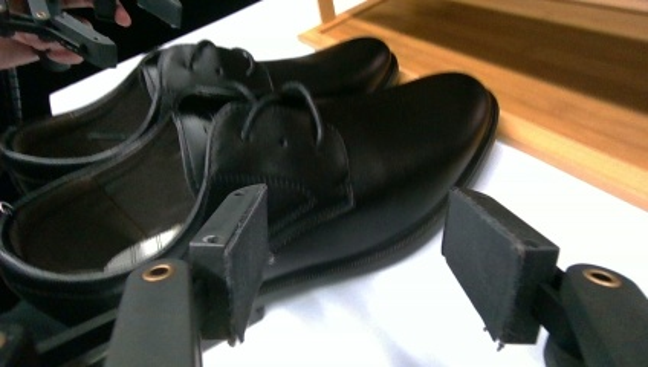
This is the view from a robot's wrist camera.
front-most of point column 543, row 167, point column 271, row 347 = point column 271, row 347
point column 554, row 286 distance to camera = 6.8 cm
point column 534, row 193 distance to camera = 20.5 cm
point column 498, row 283 depth estimate = 7.4 cm
depth to point column 492, row 268 = 7.6 cm
range to point column 340, row 52 = 26.8 cm
d(point column 340, row 52, point column 534, row 193) = 17.4 cm
